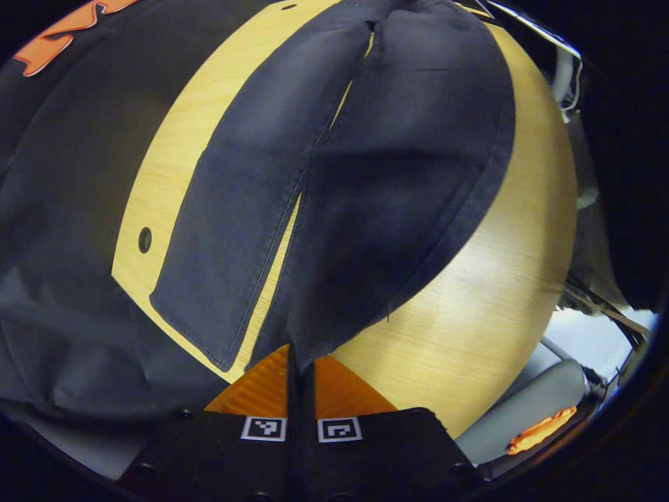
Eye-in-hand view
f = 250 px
- lens-to-spot at (139, 88) distance: 11.5 inches
- the spot at (322, 209) distance to camera: 9.5 inches
- camera range to the spot at (219, 209): 11.6 inches
- closer to camera (the spot at (184, 89) vs the spot at (375, 358)): The spot at (375, 358)
